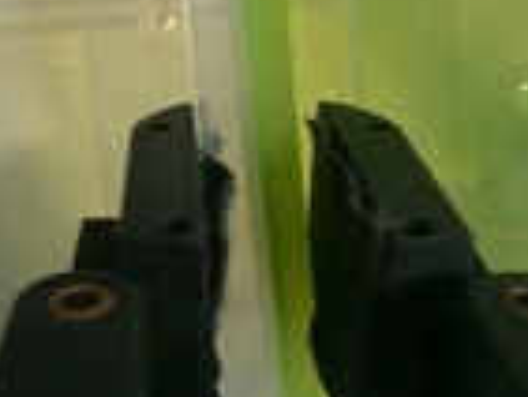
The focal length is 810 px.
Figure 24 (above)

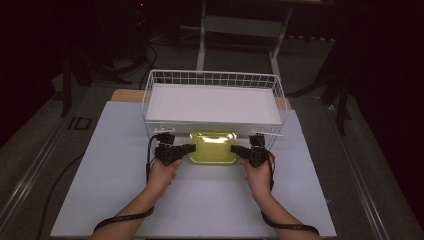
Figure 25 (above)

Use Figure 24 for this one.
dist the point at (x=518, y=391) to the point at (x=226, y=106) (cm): 4.6
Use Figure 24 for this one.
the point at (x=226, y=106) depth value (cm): 9.4
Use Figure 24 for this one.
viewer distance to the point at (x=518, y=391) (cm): 6.4
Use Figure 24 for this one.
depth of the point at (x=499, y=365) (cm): 6.7
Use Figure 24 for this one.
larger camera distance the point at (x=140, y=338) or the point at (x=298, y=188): point at (x=298, y=188)
